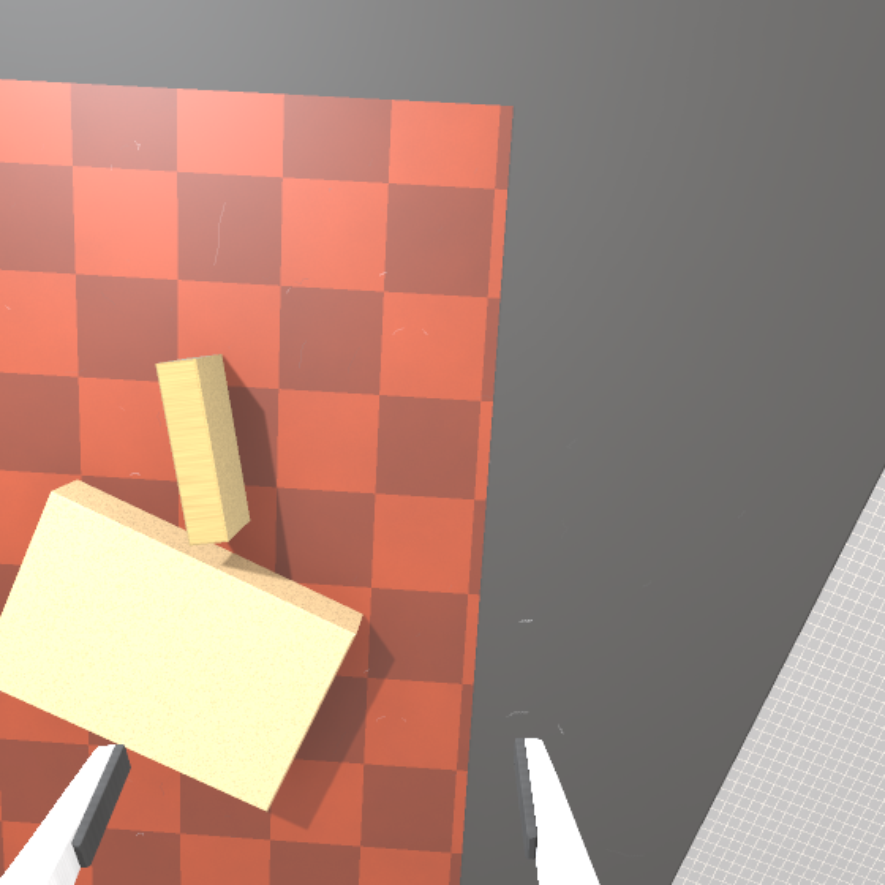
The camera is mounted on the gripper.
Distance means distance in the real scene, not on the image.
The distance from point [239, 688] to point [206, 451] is 0.096 metres.
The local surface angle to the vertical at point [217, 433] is 1°.
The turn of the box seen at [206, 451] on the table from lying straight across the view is 83°.
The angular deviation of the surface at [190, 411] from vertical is 90°.
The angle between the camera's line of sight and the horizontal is 80°.
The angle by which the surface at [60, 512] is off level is 0°.
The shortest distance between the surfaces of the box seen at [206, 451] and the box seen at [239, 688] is 0.008 metres.
